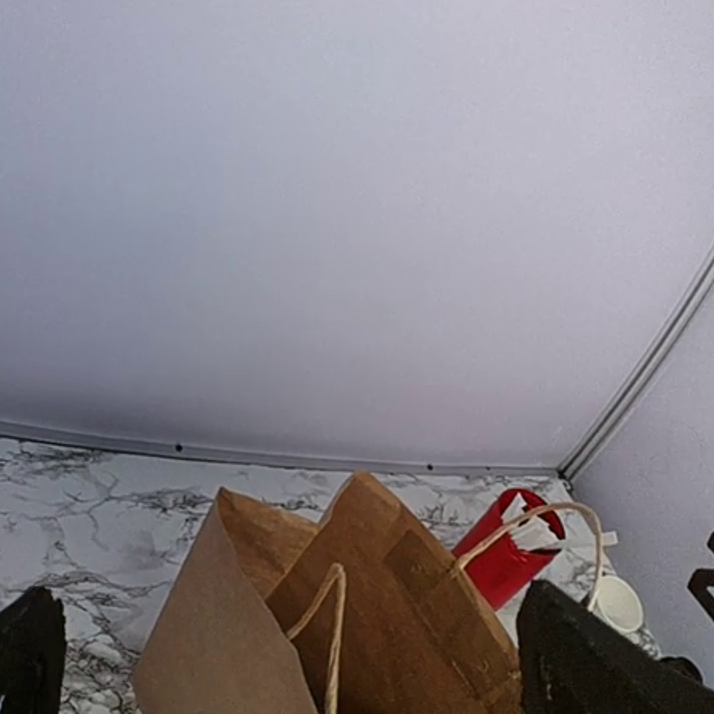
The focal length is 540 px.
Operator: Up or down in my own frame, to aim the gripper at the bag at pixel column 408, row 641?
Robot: down
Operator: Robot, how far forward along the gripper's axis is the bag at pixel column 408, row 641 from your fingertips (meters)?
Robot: 0.136 m
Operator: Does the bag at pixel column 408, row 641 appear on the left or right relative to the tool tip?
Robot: right
